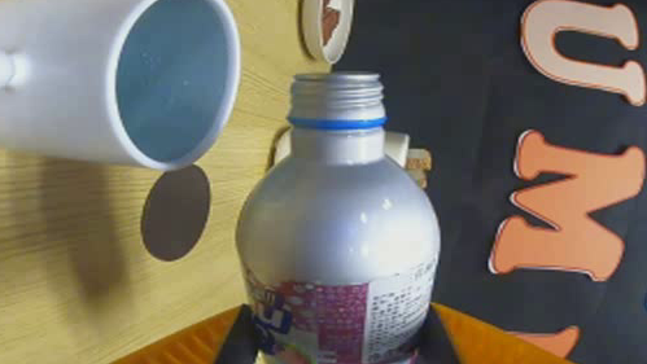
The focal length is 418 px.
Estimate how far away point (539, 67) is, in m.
0.621
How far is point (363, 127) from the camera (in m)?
0.112
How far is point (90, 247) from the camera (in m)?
0.207
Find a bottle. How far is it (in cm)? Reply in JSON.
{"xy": [336, 239], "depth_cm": 10.5}
